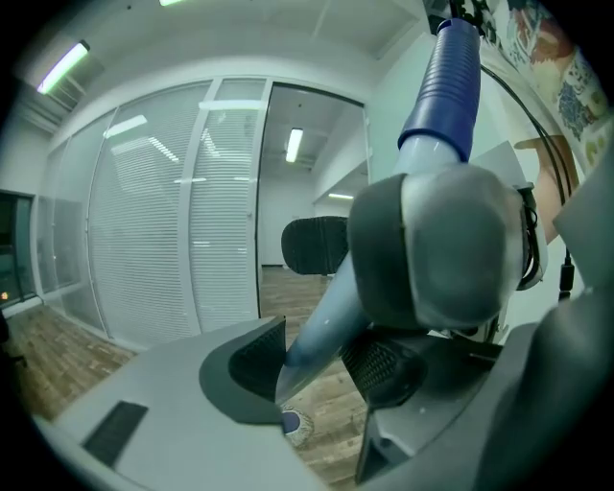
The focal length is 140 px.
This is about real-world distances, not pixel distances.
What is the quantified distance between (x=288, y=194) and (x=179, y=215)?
3929mm

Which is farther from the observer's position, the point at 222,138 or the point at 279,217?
the point at 279,217

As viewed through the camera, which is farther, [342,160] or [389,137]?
[342,160]

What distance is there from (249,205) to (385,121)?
1.202 m

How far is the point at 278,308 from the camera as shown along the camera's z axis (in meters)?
1.999

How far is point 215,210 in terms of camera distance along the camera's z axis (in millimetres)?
836

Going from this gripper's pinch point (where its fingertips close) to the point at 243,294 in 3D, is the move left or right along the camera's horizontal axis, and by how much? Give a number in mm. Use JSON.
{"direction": "left", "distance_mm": 474}

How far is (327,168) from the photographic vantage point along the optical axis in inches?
135.80

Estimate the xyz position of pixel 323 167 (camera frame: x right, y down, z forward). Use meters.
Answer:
(0.364, -2.175, 3.734)

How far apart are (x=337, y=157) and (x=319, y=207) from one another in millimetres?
2051

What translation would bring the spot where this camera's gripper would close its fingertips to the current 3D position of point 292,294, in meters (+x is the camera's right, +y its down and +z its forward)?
(-0.338, 0.831, 2.382)

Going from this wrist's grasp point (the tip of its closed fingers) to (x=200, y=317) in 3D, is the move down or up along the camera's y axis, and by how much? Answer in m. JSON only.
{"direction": "down", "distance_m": 0.477}

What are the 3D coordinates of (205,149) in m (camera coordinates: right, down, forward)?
(-0.733, -0.675, 0.771)

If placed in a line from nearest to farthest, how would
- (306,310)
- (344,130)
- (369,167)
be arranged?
(369,167) < (306,310) < (344,130)

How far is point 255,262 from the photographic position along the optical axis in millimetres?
928

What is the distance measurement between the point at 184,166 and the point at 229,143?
0.354 meters

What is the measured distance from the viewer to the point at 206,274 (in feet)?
2.776

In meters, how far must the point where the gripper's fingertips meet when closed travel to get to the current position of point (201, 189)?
1.090

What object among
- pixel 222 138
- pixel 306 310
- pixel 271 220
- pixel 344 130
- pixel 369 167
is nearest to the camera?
pixel 222 138

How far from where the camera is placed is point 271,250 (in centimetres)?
440.2

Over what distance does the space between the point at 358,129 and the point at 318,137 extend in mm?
1562

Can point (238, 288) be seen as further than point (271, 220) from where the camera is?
No

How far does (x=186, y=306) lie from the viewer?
0.803 meters

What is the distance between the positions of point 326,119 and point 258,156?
2.774m

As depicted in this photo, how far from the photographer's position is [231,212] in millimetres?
866

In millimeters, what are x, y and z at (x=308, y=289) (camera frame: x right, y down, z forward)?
(-44, 866, 2786)

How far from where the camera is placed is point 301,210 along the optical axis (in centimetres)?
460.1
